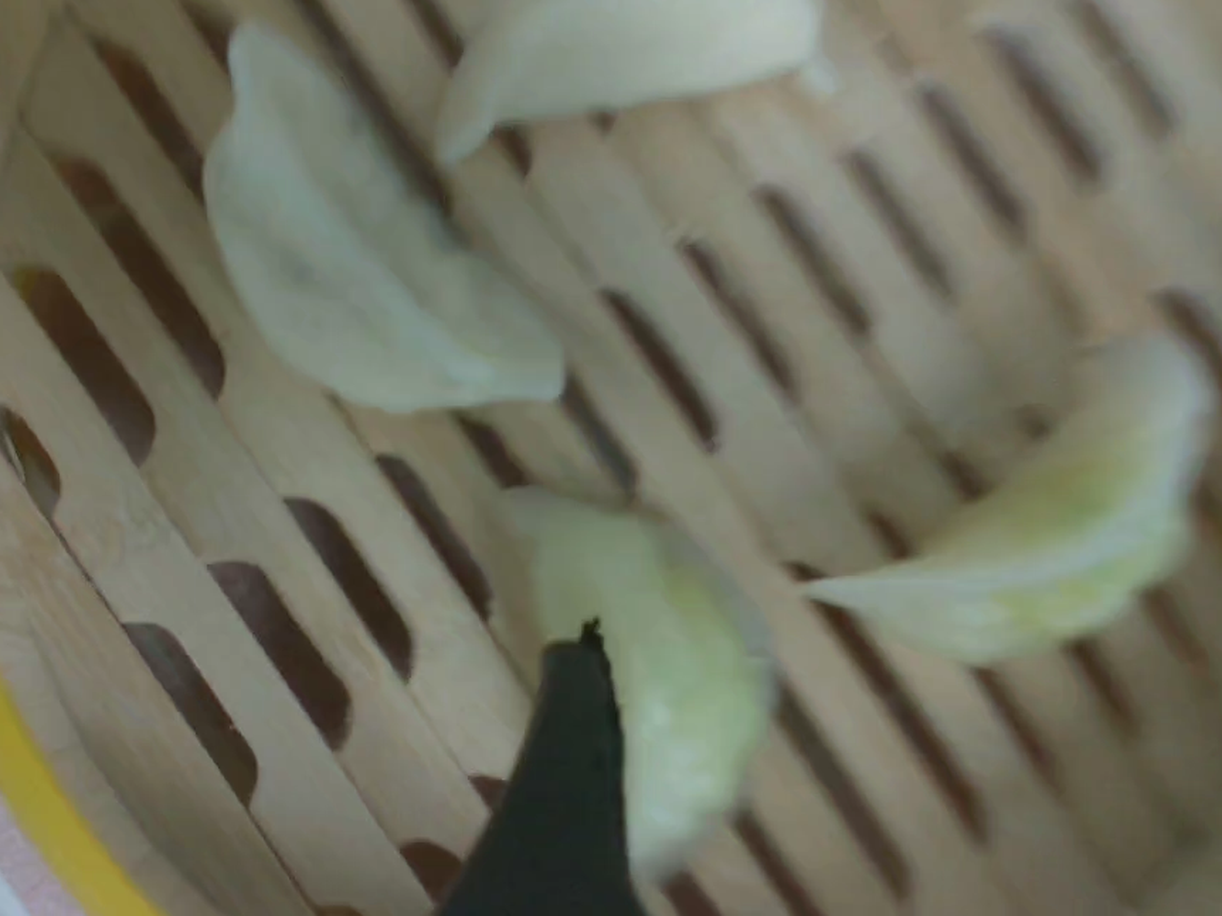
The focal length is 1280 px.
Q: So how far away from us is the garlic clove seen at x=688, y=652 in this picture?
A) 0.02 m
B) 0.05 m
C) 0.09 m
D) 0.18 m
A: D
